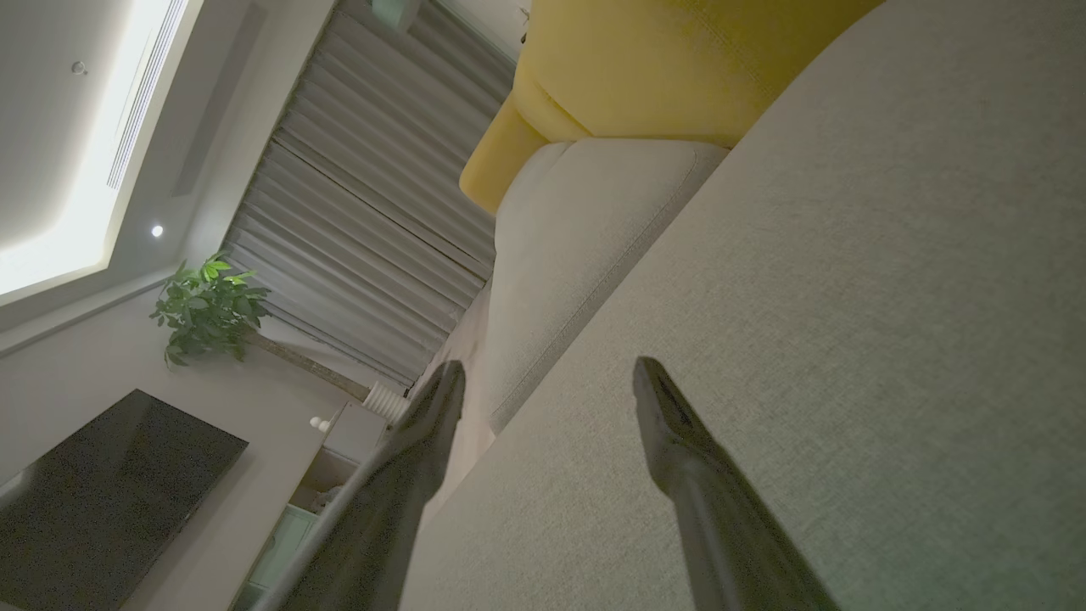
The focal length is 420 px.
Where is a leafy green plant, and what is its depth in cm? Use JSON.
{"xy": [208, 306], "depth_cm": 289.0}
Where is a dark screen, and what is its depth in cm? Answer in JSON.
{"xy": [103, 491], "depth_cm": 190.9}
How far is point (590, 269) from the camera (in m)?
0.608
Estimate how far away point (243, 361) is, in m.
3.166
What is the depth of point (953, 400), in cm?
13.6
